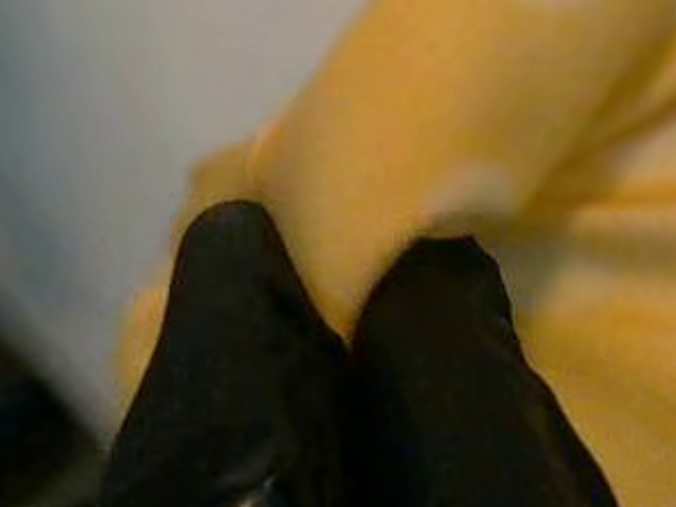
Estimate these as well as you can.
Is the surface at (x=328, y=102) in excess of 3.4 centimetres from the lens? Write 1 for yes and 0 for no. 1
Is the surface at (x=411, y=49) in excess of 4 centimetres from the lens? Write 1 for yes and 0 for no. 1
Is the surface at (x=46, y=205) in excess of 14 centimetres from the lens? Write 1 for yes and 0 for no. 1
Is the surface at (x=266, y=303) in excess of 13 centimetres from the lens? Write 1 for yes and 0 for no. 0
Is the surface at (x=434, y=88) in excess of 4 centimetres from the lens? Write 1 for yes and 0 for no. 1
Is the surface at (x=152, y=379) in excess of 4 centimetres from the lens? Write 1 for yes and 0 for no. 1
